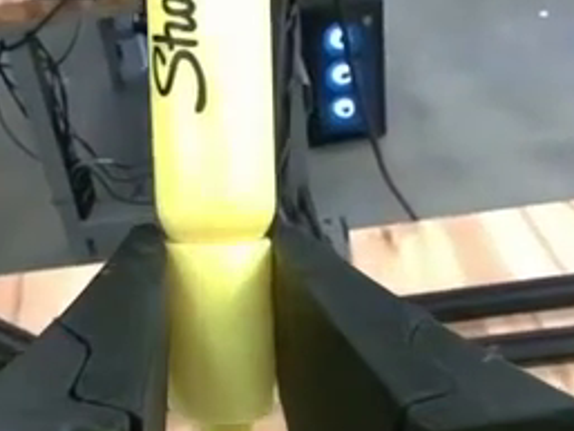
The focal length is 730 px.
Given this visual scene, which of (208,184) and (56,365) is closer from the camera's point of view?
(56,365)

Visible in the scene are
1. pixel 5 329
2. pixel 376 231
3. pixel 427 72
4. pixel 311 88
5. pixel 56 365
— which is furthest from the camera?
pixel 427 72

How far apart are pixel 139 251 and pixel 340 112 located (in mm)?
2199

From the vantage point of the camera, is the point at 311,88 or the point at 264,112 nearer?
the point at 264,112

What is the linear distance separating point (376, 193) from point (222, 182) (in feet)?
6.85

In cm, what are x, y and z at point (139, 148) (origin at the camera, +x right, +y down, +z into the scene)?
(-43.0, -19.4, 207.7)

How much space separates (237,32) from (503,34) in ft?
9.73

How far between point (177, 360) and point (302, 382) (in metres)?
0.02

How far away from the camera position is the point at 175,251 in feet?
0.32

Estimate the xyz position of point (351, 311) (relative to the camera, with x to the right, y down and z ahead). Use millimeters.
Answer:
(7, 10, 82)

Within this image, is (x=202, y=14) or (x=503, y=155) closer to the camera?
(x=202, y=14)

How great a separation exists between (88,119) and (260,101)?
2.27 metres

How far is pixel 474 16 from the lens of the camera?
9.881 ft

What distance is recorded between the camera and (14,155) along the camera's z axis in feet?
7.93

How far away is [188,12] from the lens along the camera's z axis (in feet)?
0.30

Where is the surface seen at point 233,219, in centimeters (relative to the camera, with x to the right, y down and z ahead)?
(-0.7, 0.1, 9.7)

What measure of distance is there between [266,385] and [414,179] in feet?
7.01

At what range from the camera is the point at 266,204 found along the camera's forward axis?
98 millimetres

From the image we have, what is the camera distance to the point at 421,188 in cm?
216.3

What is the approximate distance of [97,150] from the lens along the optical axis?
2.06 m

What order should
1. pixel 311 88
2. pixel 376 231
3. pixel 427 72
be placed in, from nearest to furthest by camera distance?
1. pixel 376 231
2. pixel 311 88
3. pixel 427 72

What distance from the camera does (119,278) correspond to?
0.09m

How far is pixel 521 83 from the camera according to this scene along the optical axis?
8.450 feet
